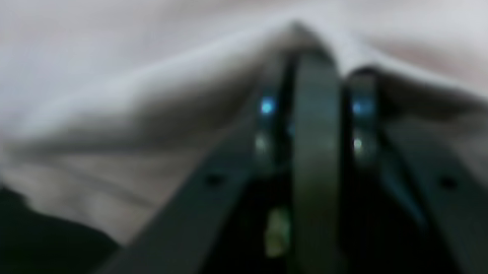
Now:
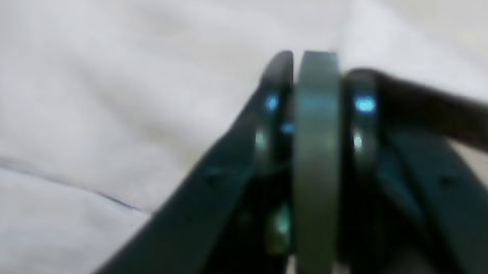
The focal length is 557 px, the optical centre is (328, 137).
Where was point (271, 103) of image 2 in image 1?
on the gripper
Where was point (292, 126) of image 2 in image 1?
on the gripper
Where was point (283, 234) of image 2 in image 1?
on the gripper
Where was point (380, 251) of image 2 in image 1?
on the gripper
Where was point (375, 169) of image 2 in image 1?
on the gripper
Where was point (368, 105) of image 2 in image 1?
on the gripper
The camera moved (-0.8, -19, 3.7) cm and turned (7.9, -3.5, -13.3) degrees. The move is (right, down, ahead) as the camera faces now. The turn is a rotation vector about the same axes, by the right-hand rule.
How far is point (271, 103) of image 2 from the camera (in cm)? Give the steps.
Same point in image 1: it moves with the camera, so can't triangulate
Estimated depth ≈ 9.9 cm
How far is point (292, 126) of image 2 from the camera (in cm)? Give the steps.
Same point in image 1: it moves with the camera, so can't triangulate
Estimated depth ≈ 9.6 cm
